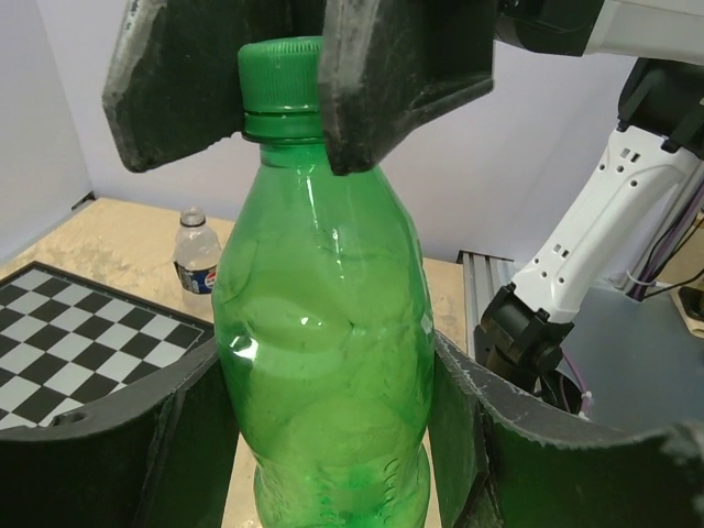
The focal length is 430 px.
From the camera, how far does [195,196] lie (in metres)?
0.810

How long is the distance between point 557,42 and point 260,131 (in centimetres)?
19.8

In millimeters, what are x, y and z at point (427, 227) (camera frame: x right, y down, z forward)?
(122, -72, 767)

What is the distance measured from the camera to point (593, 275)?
42.6cm

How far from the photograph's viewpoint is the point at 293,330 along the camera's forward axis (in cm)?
9.6

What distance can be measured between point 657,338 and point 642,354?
0.057m

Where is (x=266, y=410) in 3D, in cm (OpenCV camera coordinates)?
(-2.2, 3.4, 10.2)

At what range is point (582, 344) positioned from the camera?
0.623m

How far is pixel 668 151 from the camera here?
360 mm

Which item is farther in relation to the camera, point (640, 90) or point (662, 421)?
point (662, 421)

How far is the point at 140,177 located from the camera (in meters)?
0.812

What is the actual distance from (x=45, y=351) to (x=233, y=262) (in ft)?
1.749

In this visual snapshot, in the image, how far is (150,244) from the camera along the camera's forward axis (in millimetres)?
716

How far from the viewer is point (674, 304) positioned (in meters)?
0.718

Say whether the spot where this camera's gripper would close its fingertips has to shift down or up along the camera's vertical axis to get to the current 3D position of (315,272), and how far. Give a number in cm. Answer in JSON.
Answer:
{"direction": "up", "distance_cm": 2.3}

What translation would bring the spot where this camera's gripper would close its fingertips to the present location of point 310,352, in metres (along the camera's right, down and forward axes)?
(-0.003, -0.005, -0.052)

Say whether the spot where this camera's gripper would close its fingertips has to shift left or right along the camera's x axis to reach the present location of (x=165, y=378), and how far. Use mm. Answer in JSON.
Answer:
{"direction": "left", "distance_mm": 35}

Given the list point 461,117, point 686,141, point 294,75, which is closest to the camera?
point 294,75

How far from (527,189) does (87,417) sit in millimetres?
719

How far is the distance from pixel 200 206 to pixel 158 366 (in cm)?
40.3

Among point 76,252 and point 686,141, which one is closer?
point 686,141

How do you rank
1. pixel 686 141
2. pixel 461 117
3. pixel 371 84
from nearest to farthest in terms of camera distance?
pixel 371 84, pixel 686 141, pixel 461 117

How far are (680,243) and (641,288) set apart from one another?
0.092 m

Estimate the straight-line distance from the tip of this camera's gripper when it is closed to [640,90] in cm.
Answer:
38.1

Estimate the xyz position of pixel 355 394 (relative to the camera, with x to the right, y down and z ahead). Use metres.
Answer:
(-0.001, 0.029, 0.099)

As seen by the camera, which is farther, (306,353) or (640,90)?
(640,90)

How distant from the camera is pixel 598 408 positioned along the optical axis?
1.763 feet
